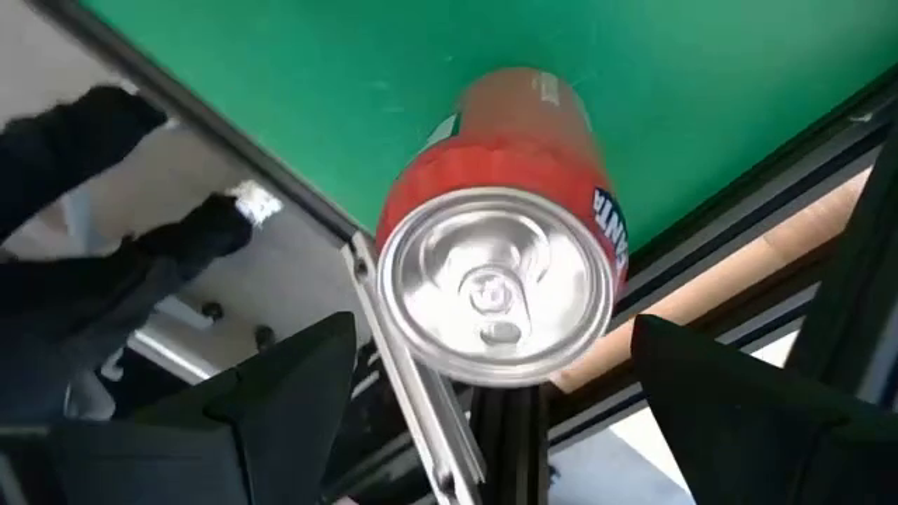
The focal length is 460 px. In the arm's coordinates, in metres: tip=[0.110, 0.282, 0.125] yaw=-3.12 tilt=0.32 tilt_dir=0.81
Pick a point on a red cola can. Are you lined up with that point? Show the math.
Red cola can: pixel (503, 229)
Where the gripper would land: (497, 319)
Gap right in the image ≈ 0.000 m
Gap up in the image ≈ 0.024 m
Image right, in the arm's axes = (cos(yaw), sin(yaw)) = (cos(-3.12), sin(-3.12)) = (-1.000, -0.022)
Image up, in the arm's axes = (-sin(yaw), cos(yaw)) = (0.022, -1.000)
Move = gap right * image right + gap up * image up = 0.000 * (-1.000, -0.022) + 0.024 * (0.022, -1.000) = (0.001, -0.024) m
Target = tip + move = (0.110, 0.282) + (0.001, -0.024) = (0.111, 0.258) m
Length of the move = sqrt(0.001^2 + (-0.024)^2) = 0.024 m
Lined up (within 0.02 m)? 0.024 >= 0.02, so no
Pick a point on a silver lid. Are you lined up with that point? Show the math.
Silver lid: pixel (497, 281)
Where the gripper would land: (497, 319)
Gap right in the image ≈ -0.001 m
Gap up in the image ≈ 0.012 m
Image right, in the arm's axes = (cos(yaw), sin(yaw)) = (cos(-3.12), sin(-3.12)) = (-1.000, -0.022)
Image up, in the arm's axes = (-sin(yaw), cos(yaw)) = (0.022, -1.000)
Move = gap right * image right + gap up * image up = -0.001 * (-1.000, -0.022) + 0.012 * (0.022, -1.000) = (0.001, -0.012) m
Target = tip + move = (0.110, 0.282) + (0.001, -0.012) = (0.111, 0.270) m
Length of the move = sqrt(0.001^2 + (-0.012)^2) = 0.012 m
Lined up (within 0.02 m)? 0.012 < 0.02, so yes
